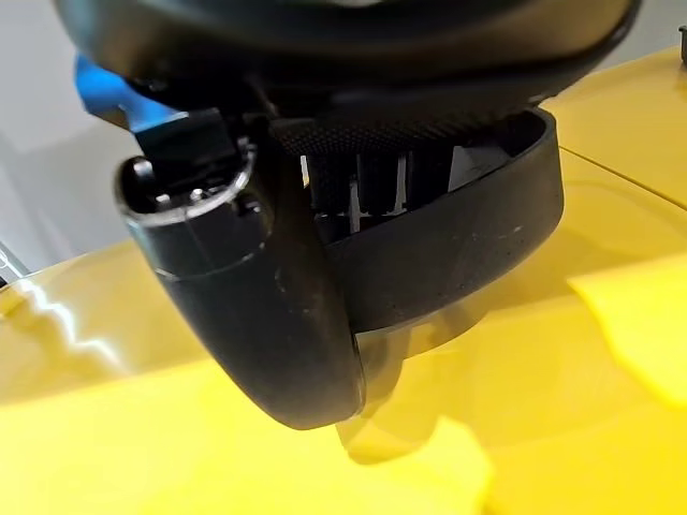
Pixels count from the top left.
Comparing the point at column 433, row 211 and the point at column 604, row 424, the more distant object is the point at column 604, row 424.
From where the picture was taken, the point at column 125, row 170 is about 5.6 centimeters away.
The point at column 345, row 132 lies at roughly 6.2 centimeters from the camera.
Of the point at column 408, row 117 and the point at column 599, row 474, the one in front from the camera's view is the point at column 408, row 117.
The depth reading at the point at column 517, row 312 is 14.7 centimeters.
